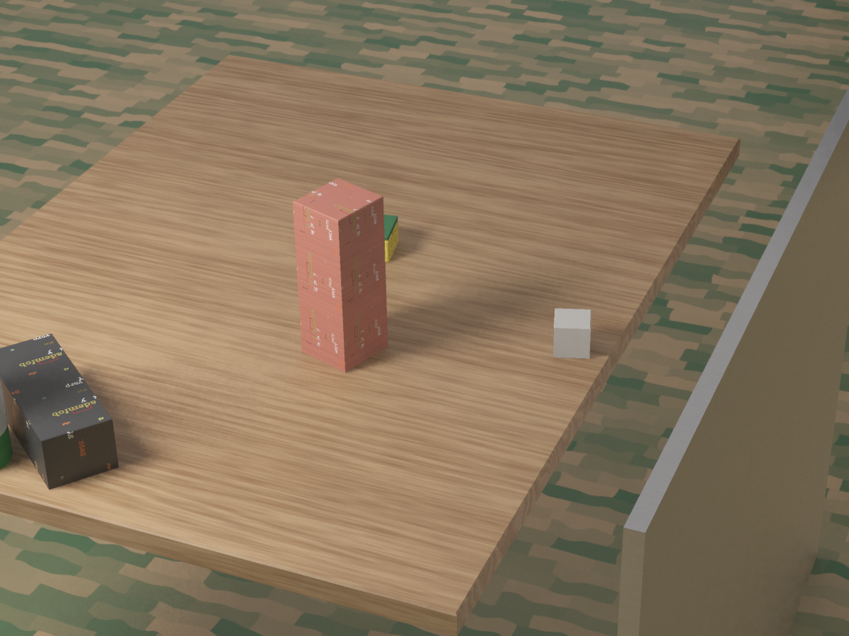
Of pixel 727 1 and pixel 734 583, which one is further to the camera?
pixel 727 1

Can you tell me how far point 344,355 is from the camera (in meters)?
2.074

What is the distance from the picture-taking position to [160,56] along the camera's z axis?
4.624 m

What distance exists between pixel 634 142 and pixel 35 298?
88.5 cm

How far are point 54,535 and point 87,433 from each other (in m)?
1.143

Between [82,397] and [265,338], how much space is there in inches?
11.26

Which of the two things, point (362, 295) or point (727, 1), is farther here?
point (727, 1)

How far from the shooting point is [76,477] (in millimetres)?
1916

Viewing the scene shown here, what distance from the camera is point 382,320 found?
210.6cm

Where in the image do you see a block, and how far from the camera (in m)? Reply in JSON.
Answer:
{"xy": [572, 333], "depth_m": 2.087}

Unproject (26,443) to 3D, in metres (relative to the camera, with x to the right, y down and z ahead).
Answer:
(-0.431, 0.136, 1.946)

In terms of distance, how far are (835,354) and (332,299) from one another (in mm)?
910

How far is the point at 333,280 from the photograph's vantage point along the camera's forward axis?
202.8 centimetres

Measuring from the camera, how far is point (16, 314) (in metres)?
2.206

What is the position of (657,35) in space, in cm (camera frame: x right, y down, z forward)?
(60.9, -73.8, 469.0)

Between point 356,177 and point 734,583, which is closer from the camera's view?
point 734,583

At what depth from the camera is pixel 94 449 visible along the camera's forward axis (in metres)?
1.911

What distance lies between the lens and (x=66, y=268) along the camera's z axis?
229.9cm
